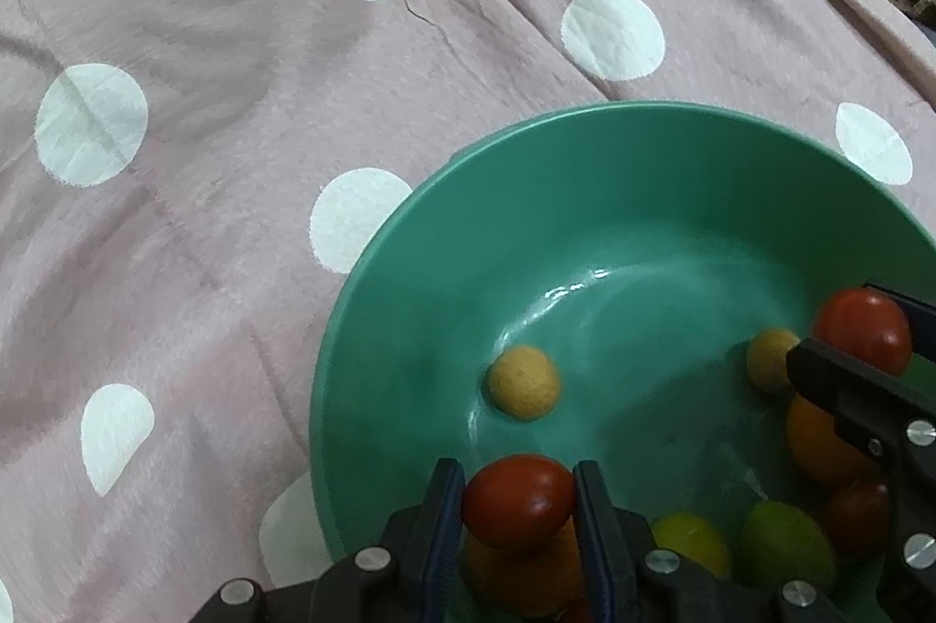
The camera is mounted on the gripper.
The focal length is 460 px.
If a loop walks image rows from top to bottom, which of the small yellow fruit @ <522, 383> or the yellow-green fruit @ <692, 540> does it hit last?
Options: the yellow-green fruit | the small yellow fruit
the yellow-green fruit

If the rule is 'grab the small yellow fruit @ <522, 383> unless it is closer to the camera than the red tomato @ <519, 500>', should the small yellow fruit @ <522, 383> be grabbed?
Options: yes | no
yes

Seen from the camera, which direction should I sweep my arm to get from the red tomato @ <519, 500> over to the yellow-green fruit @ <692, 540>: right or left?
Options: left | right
right

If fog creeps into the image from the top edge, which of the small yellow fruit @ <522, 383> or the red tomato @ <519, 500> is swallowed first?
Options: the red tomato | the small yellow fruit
the small yellow fruit

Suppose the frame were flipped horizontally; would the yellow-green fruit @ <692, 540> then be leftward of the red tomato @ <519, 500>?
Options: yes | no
yes

